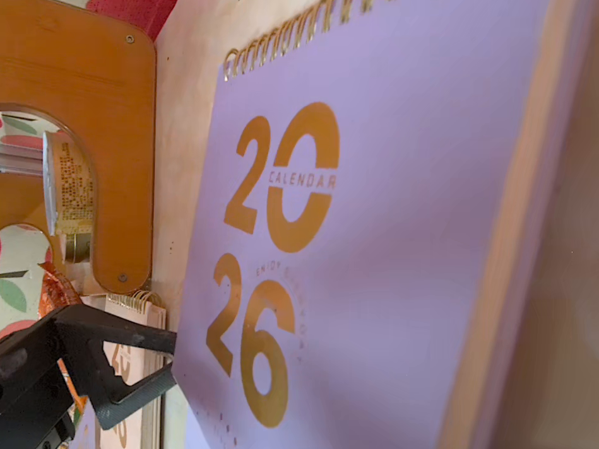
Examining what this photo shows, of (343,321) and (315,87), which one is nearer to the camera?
(343,321)

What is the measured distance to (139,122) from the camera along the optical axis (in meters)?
0.31

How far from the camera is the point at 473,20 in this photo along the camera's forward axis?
0.08 meters

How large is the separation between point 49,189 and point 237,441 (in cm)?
25.7

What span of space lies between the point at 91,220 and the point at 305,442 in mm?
264

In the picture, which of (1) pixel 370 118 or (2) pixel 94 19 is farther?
(2) pixel 94 19

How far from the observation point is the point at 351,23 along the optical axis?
10.8 centimetres

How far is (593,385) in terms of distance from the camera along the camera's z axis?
0.08 meters

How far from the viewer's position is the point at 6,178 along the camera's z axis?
25.18 inches

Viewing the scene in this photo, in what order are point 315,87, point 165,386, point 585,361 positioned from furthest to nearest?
point 165,386 → point 315,87 → point 585,361

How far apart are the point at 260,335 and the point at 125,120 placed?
234 mm

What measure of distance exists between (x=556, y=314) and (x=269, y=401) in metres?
0.07

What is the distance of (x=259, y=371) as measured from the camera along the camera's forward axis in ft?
0.41

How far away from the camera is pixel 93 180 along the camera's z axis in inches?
11.35

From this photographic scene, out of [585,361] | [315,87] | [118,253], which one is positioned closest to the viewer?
[585,361]

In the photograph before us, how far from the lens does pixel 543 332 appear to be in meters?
0.08

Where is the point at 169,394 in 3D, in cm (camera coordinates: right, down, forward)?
(-7.9, 9.6, 24.0)

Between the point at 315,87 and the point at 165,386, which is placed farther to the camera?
the point at 165,386

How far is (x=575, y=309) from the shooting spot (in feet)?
0.26

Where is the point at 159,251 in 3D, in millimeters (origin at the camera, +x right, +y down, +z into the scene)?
(-98, 18, 284)

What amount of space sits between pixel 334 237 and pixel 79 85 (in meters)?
0.26

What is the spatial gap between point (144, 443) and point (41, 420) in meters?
0.09

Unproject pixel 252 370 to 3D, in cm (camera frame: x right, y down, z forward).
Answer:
(-1.5, 4.2, 12.7)
